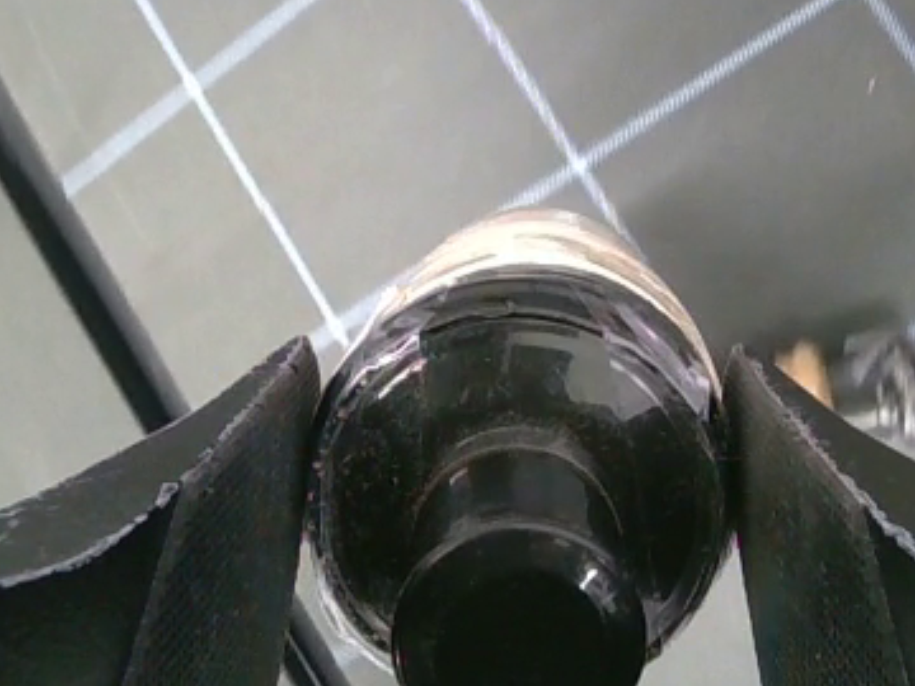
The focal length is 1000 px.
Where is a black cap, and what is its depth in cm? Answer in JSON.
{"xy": [519, 623], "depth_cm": 9.7}
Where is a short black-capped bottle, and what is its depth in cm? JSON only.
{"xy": [519, 529], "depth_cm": 9.7}
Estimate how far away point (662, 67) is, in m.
0.333
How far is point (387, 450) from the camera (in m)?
0.125
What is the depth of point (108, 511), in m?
0.083
